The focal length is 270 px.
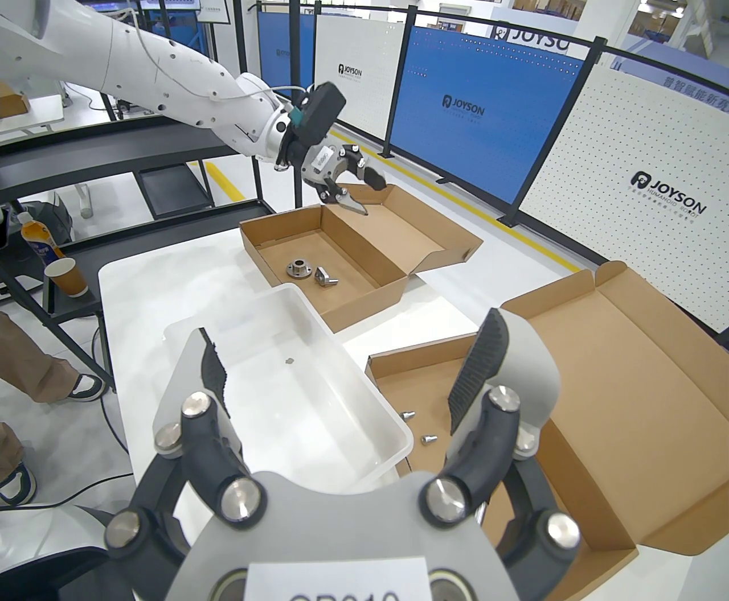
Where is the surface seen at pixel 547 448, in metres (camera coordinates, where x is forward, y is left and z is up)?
(0.356, -0.264, -0.201)

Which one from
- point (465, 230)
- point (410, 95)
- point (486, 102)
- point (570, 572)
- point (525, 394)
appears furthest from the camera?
point (410, 95)

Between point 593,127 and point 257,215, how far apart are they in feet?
6.24

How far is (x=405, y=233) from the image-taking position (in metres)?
0.68

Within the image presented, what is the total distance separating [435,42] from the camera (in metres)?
1.85

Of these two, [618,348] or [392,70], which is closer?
[618,348]

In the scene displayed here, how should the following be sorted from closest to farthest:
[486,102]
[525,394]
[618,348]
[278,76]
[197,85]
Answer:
[525,394]
[197,85]
[618,348]
[486,102]
[278,76]

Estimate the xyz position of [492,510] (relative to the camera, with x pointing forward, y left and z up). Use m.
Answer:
(0.324, -0.171, -0.258)

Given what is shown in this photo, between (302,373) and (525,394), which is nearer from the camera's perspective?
(525,394)

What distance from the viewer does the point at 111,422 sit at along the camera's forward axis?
86.3 cm

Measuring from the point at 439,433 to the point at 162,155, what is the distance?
86.2 cm

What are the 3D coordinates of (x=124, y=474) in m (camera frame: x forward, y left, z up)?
(0.777, 0.677, -0.515)

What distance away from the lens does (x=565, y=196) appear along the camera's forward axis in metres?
1.66

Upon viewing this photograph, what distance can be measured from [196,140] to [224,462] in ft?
3.06

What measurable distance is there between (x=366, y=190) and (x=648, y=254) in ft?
5.99

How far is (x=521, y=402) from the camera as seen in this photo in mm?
78

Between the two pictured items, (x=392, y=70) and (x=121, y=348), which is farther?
(x=392, y=70)

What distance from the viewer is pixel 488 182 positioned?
6.558 ft

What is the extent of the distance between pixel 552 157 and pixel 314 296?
1947 millimetres

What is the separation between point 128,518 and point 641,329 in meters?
0.62

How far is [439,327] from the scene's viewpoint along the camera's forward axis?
0.52 m

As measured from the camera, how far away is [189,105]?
1.146 feet

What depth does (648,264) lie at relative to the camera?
1.46 meters
